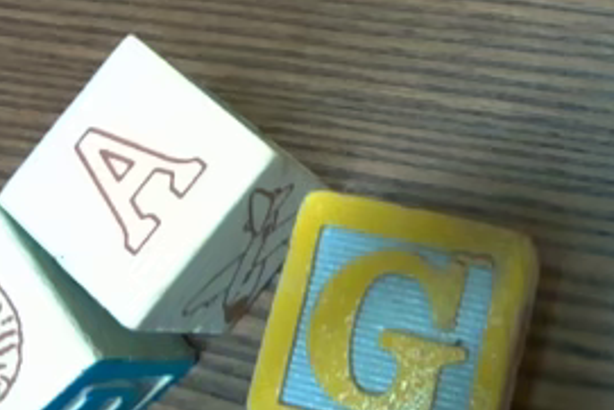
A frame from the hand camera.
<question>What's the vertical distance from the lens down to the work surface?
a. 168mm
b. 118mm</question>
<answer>b</answer>
